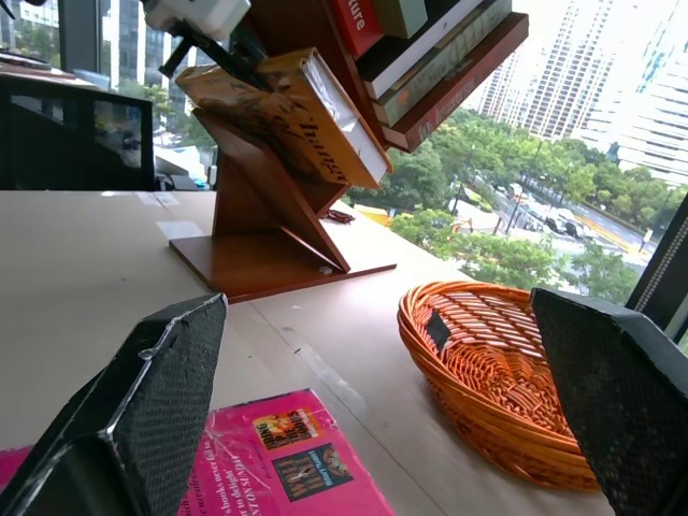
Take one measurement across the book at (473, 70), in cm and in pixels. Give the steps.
Actual span: about 18.7 cm
Opposite edges: (392, 144), (527, 23)
Span in pixels = sqrt((527 - 392)^2 + (144 - 23)^2) = 181 px
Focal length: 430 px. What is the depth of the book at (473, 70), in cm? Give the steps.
Depth = focal length * actual span / span in pixels = 430 * 18.7 / 181 = 44.4 cm
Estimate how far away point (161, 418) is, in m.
0.07
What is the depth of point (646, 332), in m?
0.07
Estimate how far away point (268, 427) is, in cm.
25.3
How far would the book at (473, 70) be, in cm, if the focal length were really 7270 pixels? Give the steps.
Depth = focal length * actual span / span in pixels = 7270 * 18.7 / 181 = 751.1 cm
